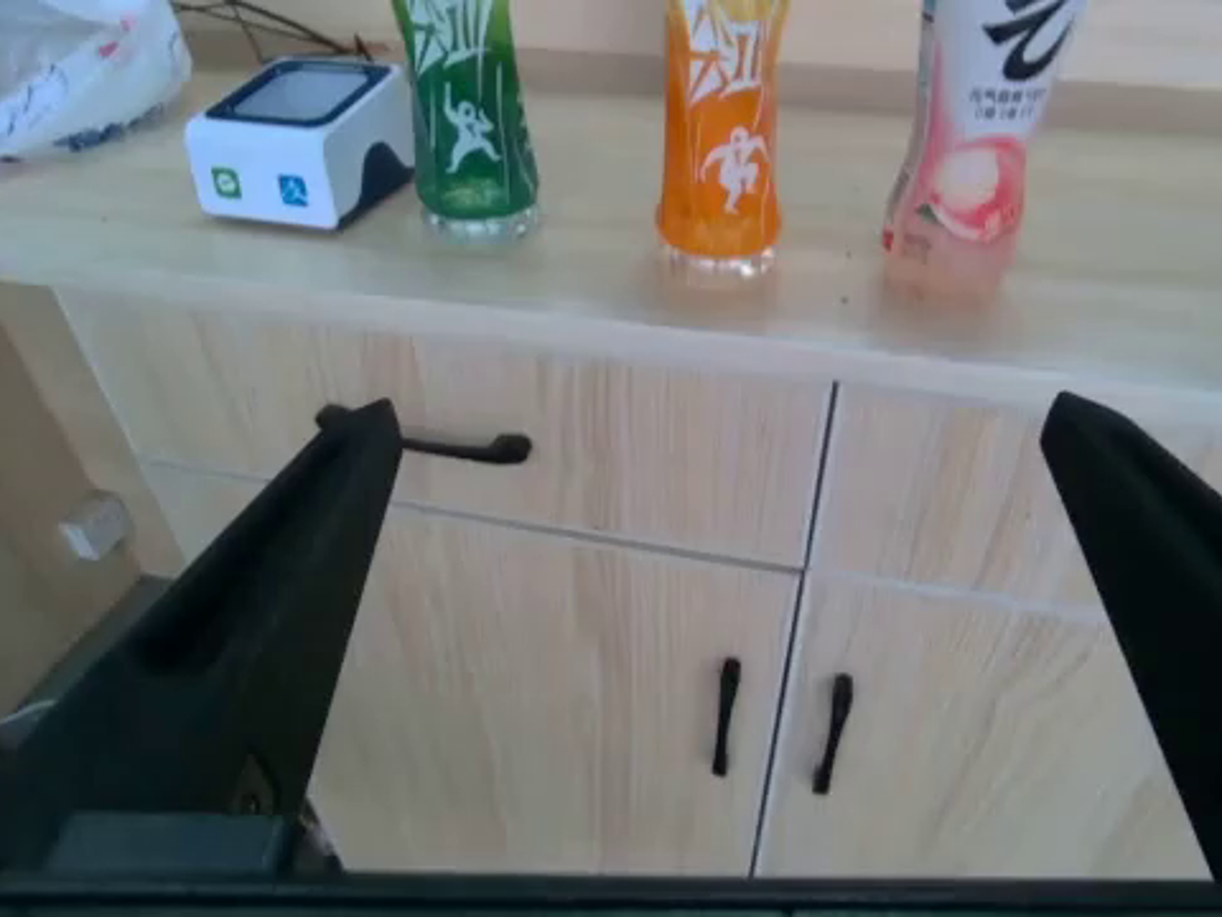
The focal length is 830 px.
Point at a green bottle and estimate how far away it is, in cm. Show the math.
Location: (474, 149)
Endpoints: (417, 124), (523, 111)
Span in pixels = sqrt((523 - 417)**2 + (124 - 111)**2) = 107 px
Physical span ~ 5.7 cm
Distance from the camera = focal length * physical span / span in pixels = 830 * 5.7 / 107 = 44.2 cm
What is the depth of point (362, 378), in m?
0.461
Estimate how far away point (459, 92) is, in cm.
42.6
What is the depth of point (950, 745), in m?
0.585
